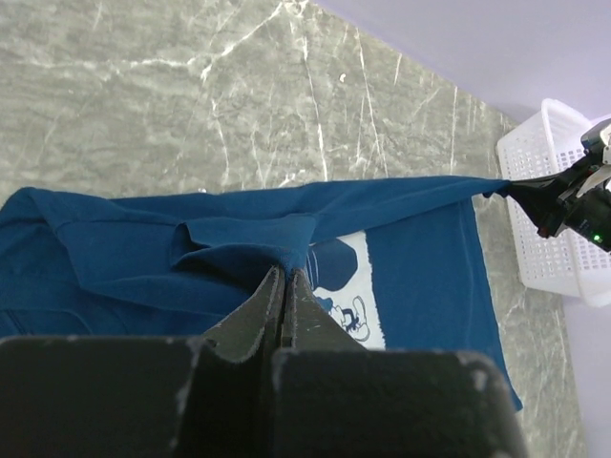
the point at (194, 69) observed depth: 351mm
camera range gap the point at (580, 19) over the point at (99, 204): 247mm
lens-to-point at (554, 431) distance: 648mm
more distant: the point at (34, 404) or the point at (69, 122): The point at (69, 122)
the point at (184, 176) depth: 327mm
